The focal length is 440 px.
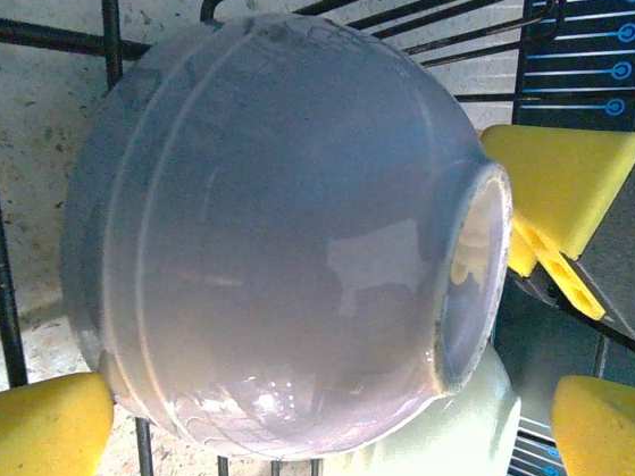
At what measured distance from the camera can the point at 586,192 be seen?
110mm

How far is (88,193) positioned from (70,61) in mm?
45

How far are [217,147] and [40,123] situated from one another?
0.194 ft

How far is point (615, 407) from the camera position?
0.074m

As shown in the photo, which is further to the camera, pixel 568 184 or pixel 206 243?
pixel 568 184

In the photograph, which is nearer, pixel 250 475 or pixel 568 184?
pixel 568 184

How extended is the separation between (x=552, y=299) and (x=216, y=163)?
0.503 ft

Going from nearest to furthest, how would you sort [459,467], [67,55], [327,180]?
[327,180]
[67,55]
[459,467]

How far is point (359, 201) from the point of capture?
7.2 cm

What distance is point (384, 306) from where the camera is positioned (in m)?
0.073

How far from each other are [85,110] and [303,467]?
7.81 inches

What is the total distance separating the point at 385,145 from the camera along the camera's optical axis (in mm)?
75

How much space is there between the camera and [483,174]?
8.2 centimetres

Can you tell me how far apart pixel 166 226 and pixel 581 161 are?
10.1 centimetres

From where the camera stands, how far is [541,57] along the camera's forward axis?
49.5 cm

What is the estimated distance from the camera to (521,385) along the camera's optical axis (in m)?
0.616

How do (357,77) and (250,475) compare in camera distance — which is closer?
(357,77)

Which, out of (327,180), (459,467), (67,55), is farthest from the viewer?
(459,467)

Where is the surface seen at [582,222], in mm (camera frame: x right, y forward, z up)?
(67, 110, 4)

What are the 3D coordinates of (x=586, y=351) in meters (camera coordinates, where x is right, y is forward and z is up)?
(0.342, 0.553, -0.144)

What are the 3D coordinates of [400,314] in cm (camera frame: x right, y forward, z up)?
(1.4, 7.4, -1.3)

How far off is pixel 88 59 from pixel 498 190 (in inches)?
4.05

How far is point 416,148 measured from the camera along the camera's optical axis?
0.077 metres
